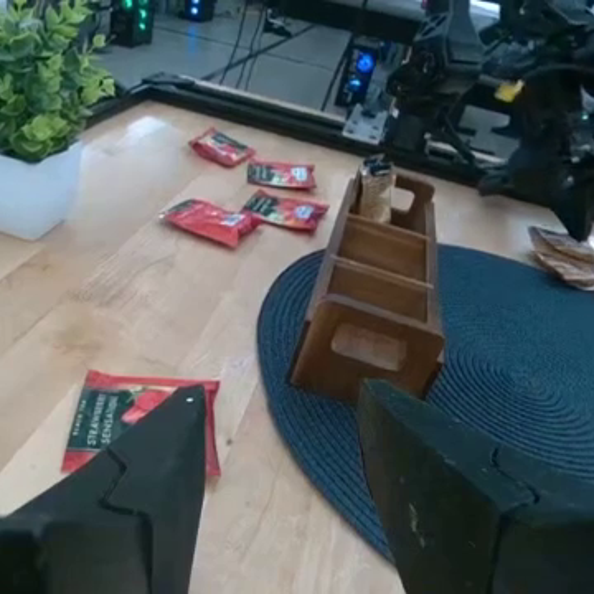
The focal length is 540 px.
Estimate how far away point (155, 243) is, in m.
0.440
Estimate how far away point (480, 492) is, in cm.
6.2
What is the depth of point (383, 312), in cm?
28.6
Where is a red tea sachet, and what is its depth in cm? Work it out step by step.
Position in the image: (296, 213)
Opposite edges: (246, 203), (318, 218)
Span in pixels = sqrt((318 - 246)**2 + (218 - 203)**2) = 74 px
Real span ~ 7.2 cm
Distance = focal length * real span / span in pixels = 540 * 7.2 / 74 = 52.5 cm
